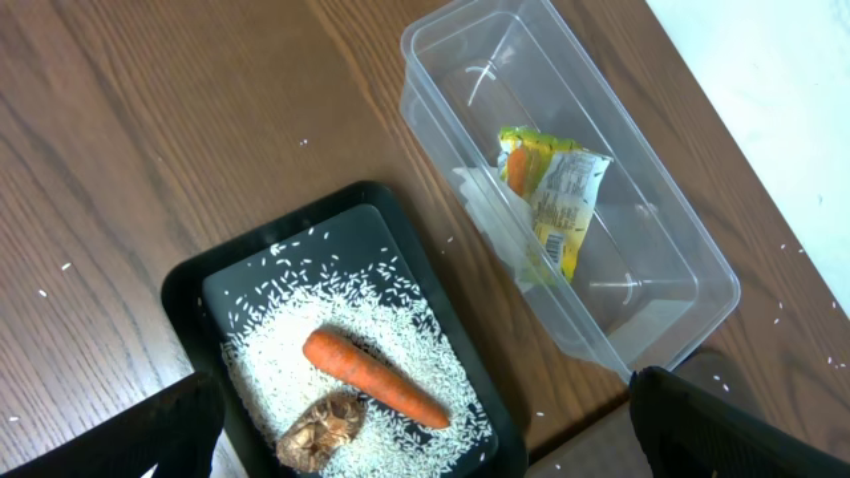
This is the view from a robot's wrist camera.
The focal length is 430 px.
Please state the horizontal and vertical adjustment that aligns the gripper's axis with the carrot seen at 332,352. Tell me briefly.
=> Shift 7.3 cm to the left and 15.2 cm down.
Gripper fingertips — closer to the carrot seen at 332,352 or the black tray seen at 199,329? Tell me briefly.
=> The carrot sits closer.
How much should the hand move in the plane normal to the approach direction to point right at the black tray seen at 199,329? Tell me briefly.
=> You'd move 17.8 cm to the left and 13.9 cm down.
